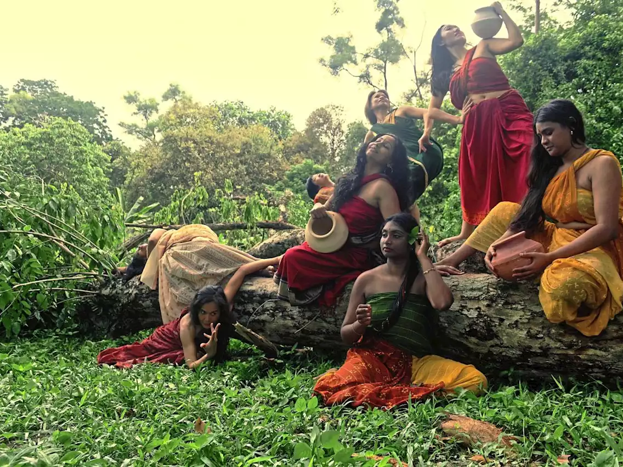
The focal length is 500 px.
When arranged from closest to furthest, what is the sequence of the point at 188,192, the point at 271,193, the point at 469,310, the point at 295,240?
the point at 469,310, the point at 295,240, the point at 188,192, the point at 271,193

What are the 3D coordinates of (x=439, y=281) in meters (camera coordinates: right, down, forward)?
(0.82, 0.31, 3.19)

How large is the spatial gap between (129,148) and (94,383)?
25.7m

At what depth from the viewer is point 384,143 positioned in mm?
3947

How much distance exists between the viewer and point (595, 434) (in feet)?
6.88

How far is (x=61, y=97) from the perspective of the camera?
2844 centimetres

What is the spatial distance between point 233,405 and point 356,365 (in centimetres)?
77

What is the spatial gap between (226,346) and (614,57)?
8423mm

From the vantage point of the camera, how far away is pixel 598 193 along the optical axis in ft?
8.87

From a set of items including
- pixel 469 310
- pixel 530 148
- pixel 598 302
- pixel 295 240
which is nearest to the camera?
pixel 598 302

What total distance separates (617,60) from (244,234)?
7.14m

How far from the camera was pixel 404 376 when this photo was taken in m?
3.13

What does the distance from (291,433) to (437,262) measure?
2149 millimetres

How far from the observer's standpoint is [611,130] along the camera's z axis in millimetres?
8099

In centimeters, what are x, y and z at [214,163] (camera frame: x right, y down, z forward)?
(-368, -266, 1915)

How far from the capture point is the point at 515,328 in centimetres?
303

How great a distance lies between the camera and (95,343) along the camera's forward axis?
5490 millimetres

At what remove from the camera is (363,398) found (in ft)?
8.94

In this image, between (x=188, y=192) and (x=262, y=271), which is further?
(x=188, y=192)

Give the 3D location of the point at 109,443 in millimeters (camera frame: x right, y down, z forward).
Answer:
(-861, 894, 2158)

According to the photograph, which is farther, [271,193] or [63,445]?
[271,193]

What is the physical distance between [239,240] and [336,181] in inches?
183

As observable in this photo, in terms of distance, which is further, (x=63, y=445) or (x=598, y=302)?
(x=598, y=302)
